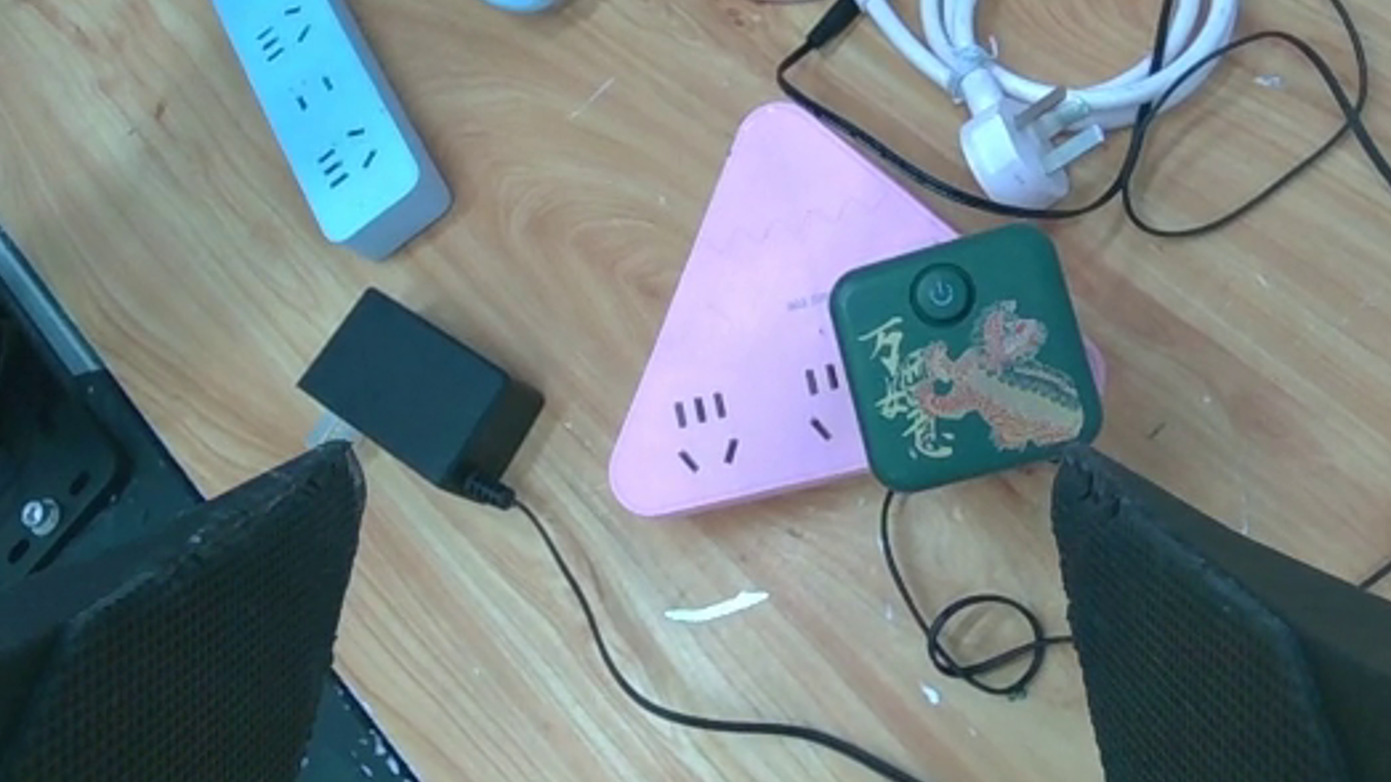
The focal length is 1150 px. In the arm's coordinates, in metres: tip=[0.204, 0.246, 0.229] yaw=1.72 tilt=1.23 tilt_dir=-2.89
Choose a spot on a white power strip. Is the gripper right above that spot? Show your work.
White power strip: at (365, 171)
Spot straight below the gripper: (924, 617)
Error right in the picture ≈ -0.196 m
Error up in the picture ≈ 0.163 m
Picture right, in the arm's axes = (cos(yaw), sin(yaw)) = (cos(1.72), sin(1.72)) = (-0.149, 0.989)
Picture up, in the arm's axes = (-sin(yaw), cos(yaw)) = (-0.989, -0.149)
Move = error right * picture right + error up * picture up = -0.196 * (-0.149, 0.989) + 0.163 * (-0.989, -0.149) = (-0.132, -0.218) m
Target = tip + move = (0.204, 0.246) + (-0.132, -0.218) = (0.072, 0.028) m
Distance to move = sqrt((-0.132)^2 + (-0.218)^2) = 0.255 m
Lined up (within 0.02 m)? 0.255 >= 0.02, so no
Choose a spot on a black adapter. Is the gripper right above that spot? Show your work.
Black adapter: at (418, 392)
Spot straight below the gripper: (924, 617)
Error right in the picture ≈ -0.163 m
Error up in the picture ≈ 0.075 m
Picture right, in the arm's axes = (cos(yaw), sin(yaw)) = (cos(1.72), sin(1.72)) = (-0.149, 0.989)
Picture up, in the arm's axes = (-sin(yaw), cos(yaw)) = (-0.989, -0.149)
Move = error right * picture right + error up * picture up = -0.163 * (-0.149, 0.989) + 0.075 * (-0.989, -0.149) = (-0.050, -0.172) m
Target = tip + move = (0.204, 0.246) + (-0.050, -0.172) = (0.154, 0.074) m
Distance to move = sqrt((-0.050)^2 + (-0.172)^2) = 0.179 m
Lined up (within 0.02 m)? 0.179 >= 0.02, so no
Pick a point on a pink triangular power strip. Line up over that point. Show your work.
Pink triangular power strip: at (740, 432)
Spot straight below the gripper: (924, 617)
Error right in the picture ≈ -0.050 m
Error up in the picture ≈ 0.054 m
Picture right, in the arm's axes = (cos(yaw), sin(yaw)) = (cos(1.72), sin(1.72)) = (-0.149, 0.989)
Picture up, in the arm's axes = (-sin(yaw), cos(yaw)) = (-0.989, -0.149)
Move = error right * picture right + error up * picture up = -0.050 * (-0.149, 0.989) + 0.054 * (-0.989, -0.149) = (-0.046, -0.057) m
Target = tip + move = (0.204, 0.246) + (-0.046, -0.057) = (0.158, 0.189) m
Distance to move = sqrt((-0.046)^2 + (-0.057)^2) = 0.073 m
Already lined up (within 0.02 m)? 0.073 >= 0.02, so no
